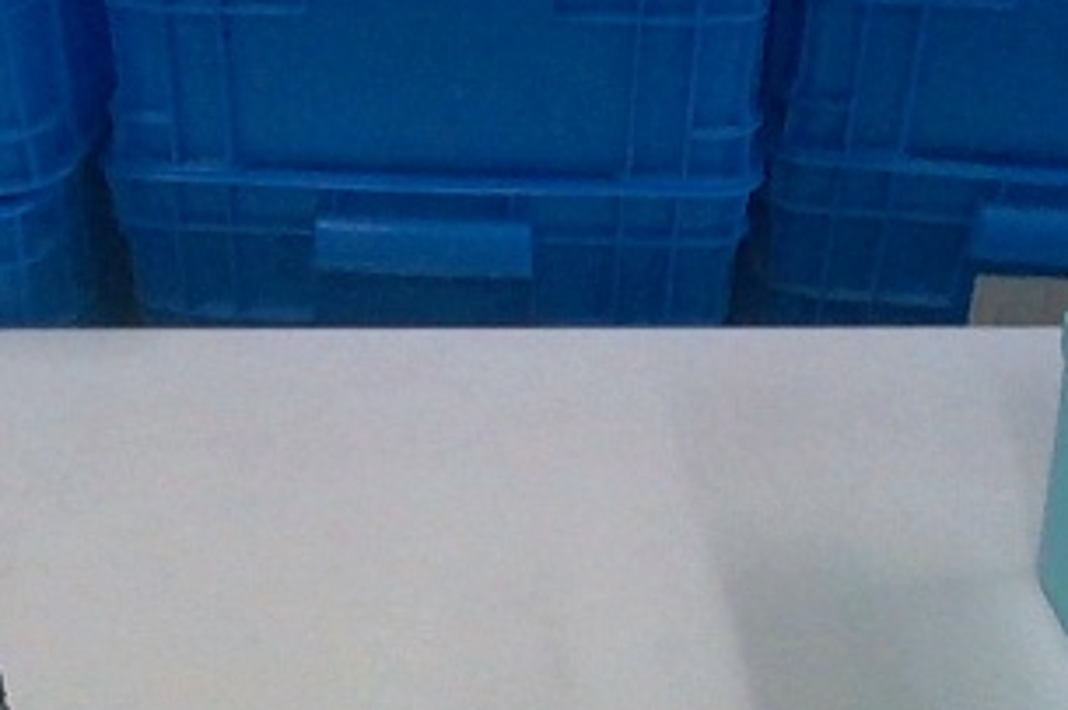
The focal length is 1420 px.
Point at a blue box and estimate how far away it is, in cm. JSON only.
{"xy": [225, 243], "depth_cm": 68.6}
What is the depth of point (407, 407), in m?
0.59
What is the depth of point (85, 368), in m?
0.61
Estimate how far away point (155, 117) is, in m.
0.66
